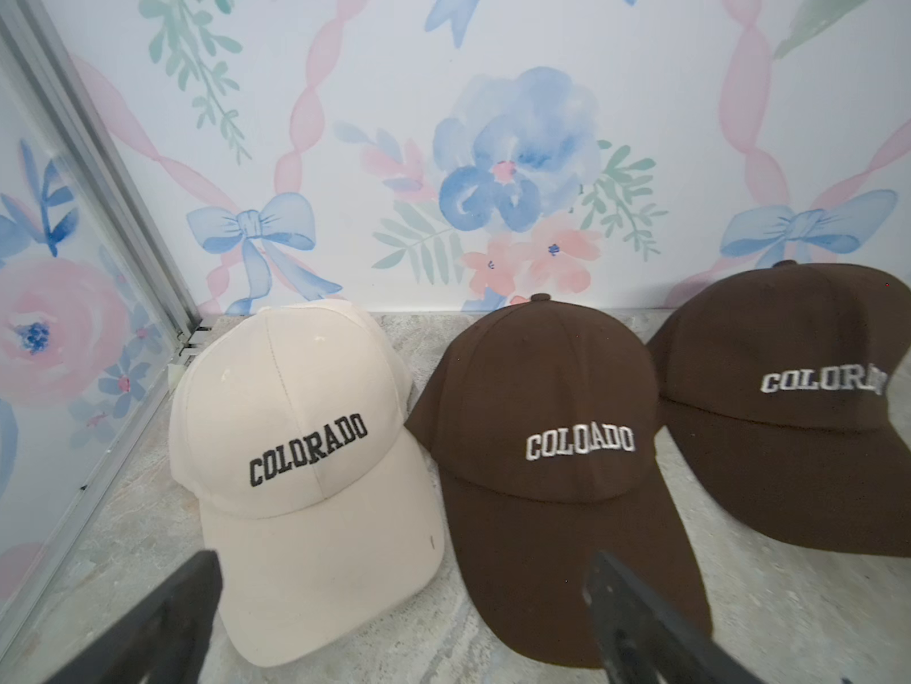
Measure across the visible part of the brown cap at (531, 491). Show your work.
True size ≈ 15.0 cm
Opposite edges: (447, 517), (654, 454)
Size in the image = √((654 − 447)² + (517 − 454)²) = 216 px
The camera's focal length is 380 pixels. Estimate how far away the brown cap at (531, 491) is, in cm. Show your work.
Depth = focal length × true size ÷ size in the image = 380 × 15.0 ÷ 216 = 26.4 cm
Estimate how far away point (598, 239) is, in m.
0.407
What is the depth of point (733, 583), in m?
0.241
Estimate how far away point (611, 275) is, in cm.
43.1
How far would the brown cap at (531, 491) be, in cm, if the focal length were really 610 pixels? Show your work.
Depth = focal length × true size ÷ size in the image = 610 × 15.0 ÷ 216 = 42.4 cm
